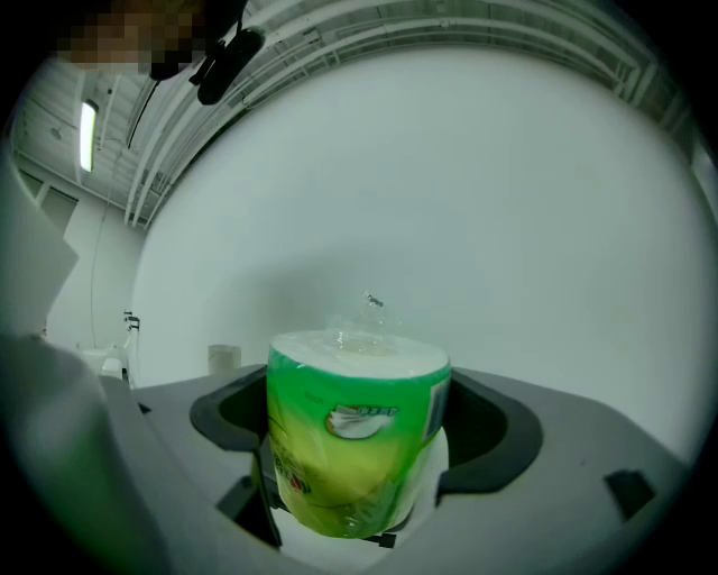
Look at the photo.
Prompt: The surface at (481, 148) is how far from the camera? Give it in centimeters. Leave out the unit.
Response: 17.1

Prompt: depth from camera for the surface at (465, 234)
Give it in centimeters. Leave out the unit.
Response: 16.4

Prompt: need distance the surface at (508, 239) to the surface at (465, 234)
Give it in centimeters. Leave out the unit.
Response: 5.1

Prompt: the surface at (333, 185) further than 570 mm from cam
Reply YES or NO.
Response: NO

